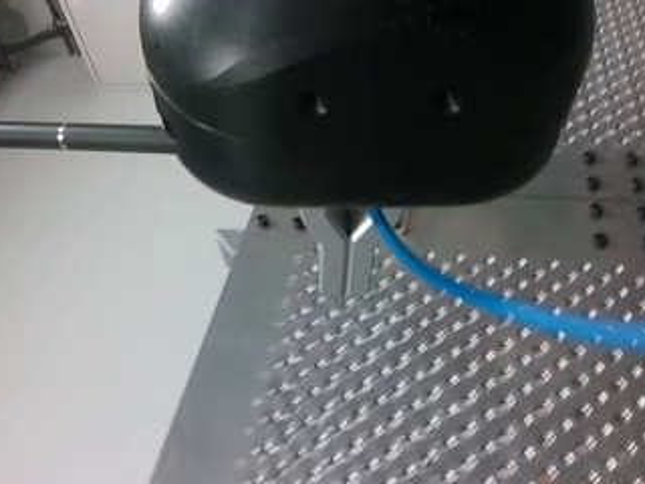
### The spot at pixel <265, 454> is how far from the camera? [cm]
Approx. 34.3 centimeters

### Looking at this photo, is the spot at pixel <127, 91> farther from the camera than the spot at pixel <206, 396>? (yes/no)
Yes

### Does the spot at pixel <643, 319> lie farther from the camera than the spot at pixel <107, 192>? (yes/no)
No

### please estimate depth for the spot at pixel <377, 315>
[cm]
Approx. 40.3 centimeters

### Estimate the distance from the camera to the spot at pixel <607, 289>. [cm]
Approx. 39.8 centimeters

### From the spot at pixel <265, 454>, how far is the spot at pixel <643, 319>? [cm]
Approx. 24.1 centimeters

